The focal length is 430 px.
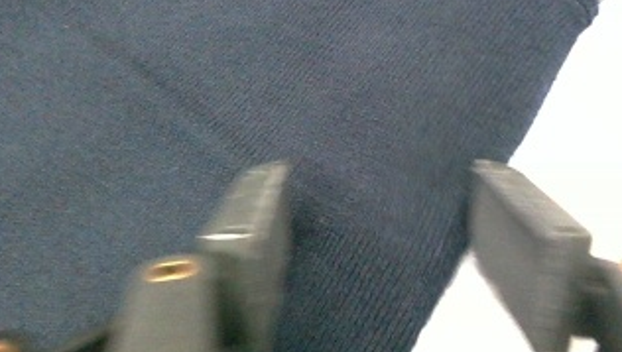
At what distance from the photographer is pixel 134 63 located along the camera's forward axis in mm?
171

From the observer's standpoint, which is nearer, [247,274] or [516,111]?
[247,274]

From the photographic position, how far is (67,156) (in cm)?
15.5

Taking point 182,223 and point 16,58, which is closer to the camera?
point 182,223

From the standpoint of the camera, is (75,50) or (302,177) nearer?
(302,177)

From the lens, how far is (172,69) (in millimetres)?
166

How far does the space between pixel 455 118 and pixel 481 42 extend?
0.035m

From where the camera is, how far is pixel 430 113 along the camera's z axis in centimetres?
13.4

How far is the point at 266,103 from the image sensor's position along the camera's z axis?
147mm

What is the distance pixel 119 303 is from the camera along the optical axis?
12.2cm

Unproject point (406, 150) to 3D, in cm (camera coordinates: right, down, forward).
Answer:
(2.9, -0.8, 12.8)

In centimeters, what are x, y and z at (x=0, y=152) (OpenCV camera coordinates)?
(-11.3, -0.9, 16.4)

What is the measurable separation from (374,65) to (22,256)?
0.416 ft

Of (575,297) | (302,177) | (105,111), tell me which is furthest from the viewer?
(105,111)

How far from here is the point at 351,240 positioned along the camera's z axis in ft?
0.373

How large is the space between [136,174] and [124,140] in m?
0.016

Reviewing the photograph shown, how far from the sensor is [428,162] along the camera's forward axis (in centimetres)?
12.6

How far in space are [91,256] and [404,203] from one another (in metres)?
0.094

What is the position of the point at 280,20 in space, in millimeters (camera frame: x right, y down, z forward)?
(-12, -61, 166)

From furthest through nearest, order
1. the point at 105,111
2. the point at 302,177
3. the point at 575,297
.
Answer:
the point at 105,111 → the point at 302,177 → the point at 575,297

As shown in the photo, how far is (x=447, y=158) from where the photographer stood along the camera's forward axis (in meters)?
0.127

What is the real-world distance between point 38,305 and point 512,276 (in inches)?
4.92
